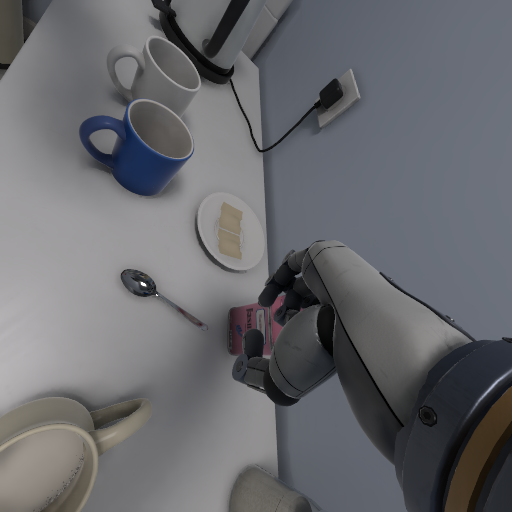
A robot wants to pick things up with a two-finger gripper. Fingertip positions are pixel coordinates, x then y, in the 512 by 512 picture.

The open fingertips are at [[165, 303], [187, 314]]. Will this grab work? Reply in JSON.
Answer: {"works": false, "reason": "too_narrow"}

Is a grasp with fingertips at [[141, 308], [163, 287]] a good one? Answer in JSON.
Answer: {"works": true}

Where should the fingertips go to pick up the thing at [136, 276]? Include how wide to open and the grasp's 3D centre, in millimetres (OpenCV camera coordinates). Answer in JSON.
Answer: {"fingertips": [[154, 308], [168, 291]], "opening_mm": 29, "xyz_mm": [-125, 57, 294]}

